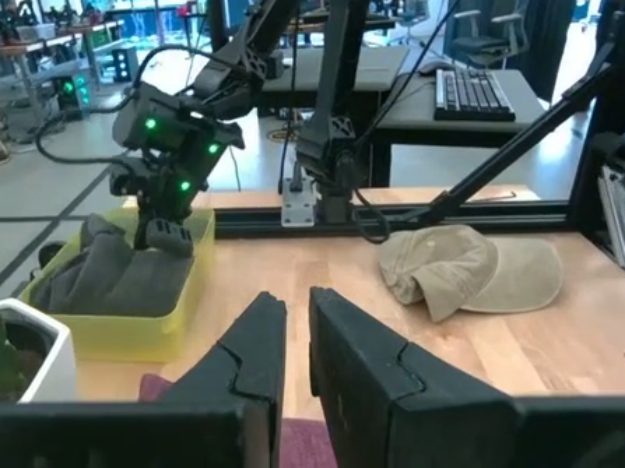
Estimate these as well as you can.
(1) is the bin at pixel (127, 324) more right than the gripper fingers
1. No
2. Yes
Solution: 1
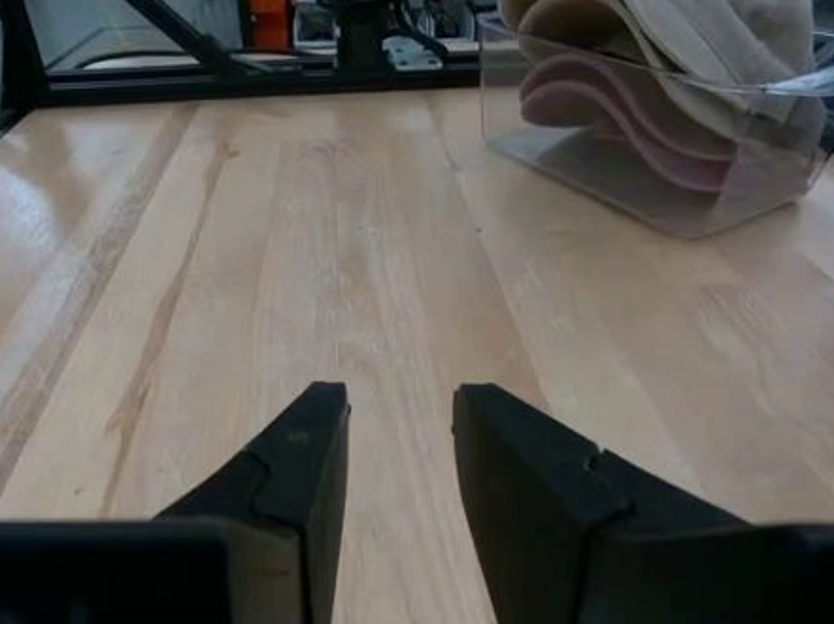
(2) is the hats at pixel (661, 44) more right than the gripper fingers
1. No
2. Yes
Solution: 2
